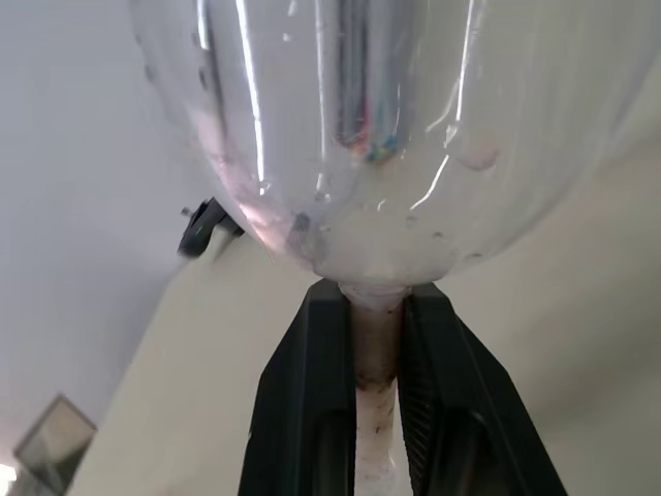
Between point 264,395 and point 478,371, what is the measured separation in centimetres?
3.4

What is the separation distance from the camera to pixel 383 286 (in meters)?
0.07

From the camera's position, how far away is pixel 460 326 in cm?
7.0

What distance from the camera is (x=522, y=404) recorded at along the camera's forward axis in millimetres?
63

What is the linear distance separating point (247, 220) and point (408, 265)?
1.16 inches

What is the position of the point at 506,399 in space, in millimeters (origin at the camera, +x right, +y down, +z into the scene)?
(28, 24, 62)

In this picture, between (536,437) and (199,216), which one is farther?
(199,216)

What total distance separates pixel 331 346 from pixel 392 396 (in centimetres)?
2.9

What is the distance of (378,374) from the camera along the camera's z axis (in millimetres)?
80

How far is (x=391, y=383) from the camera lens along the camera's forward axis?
82mm

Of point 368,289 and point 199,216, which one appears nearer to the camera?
point 368,289

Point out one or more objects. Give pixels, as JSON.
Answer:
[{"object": "wine glass", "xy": [362, 134]}]

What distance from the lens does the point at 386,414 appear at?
89mm

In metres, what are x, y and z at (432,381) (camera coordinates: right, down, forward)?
(0.016, 0.021, 0.062)

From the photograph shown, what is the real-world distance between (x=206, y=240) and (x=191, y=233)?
25mm

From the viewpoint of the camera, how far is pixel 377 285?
0.07 metres

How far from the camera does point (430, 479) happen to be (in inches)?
2.63
